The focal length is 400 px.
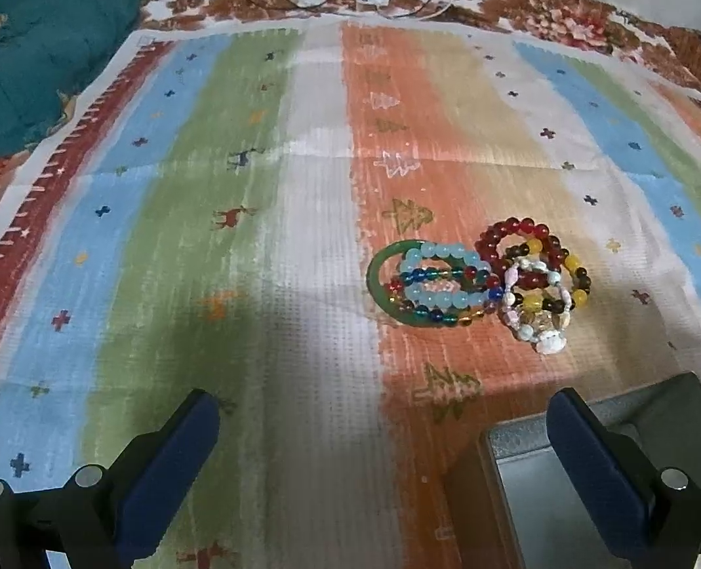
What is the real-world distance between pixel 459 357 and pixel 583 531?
0.14m

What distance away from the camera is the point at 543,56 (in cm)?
59.2

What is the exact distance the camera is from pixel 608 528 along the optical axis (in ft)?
0.20

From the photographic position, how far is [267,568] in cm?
15.9

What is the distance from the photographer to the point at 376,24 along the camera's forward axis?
60.2cm

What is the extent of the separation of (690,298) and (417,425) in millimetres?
283

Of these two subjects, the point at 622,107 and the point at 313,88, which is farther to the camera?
the point at 622,107

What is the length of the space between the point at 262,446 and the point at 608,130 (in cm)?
55.4

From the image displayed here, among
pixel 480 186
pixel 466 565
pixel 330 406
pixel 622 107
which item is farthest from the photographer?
pixel 622 107

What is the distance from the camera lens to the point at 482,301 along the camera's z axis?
0.832 feet

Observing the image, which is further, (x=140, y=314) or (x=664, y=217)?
(x=664, y=217)

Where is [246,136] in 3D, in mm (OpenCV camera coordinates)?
(-108, -149, 381)

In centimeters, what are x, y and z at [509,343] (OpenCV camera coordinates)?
(10.5, 3.9, 24.9)

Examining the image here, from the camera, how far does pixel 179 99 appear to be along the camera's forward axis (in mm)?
438

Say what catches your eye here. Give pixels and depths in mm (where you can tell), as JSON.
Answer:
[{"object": "striped cloth", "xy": [246, 309], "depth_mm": 257}, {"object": "teal cushion", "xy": [3, 73]}, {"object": "green bangle", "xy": [378, 288]}, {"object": "floral sheet", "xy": [574, 20], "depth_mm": 709}]

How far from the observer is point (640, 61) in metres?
0.69

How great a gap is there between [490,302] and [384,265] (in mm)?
80

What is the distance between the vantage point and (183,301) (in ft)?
0.85
